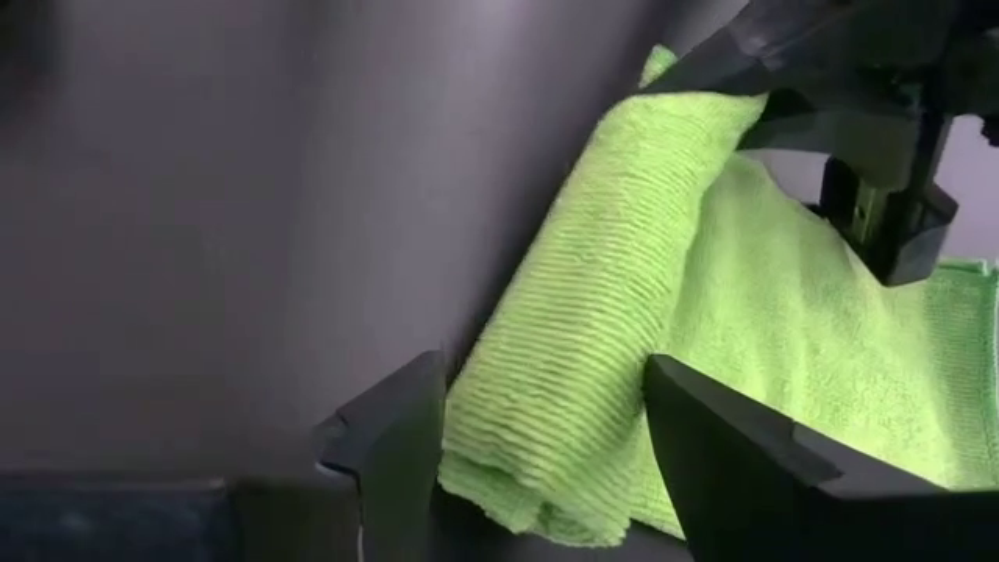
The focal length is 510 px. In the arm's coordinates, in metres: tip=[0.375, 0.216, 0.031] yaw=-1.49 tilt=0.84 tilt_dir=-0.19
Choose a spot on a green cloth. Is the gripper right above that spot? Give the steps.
Green cloth: pixel (871, 353)
Spot straight below the gripper: (551, 369)
Error right in the image ~ 0.148 m
Error up in the image ~ 0.028 m
Image right, in the arm's axes = (cos(yaw), sin(yaw)) = (cos(-1.49), sin(-1.49)) = (0.081, -0.997)
Image up, in the arm's axes = (-sin(yaw), cos(yaw)) = (0.997, 0.081)
Move = error right * image right + error up * image up = 0.148 * (0.081, -0.997) + 0.028 * (0.997, 0.081) = (0.040, -0.145) m
Target = tip + move = (0.375, 0.216) + (0.040, -0.145) = (0.415, 0.071) m
Distance to move = sqrt(0.040**2 + (-0.145)**2) = 0.150 m
Lined up (within 0.02 m)? 0.150 >= 0.02, so no
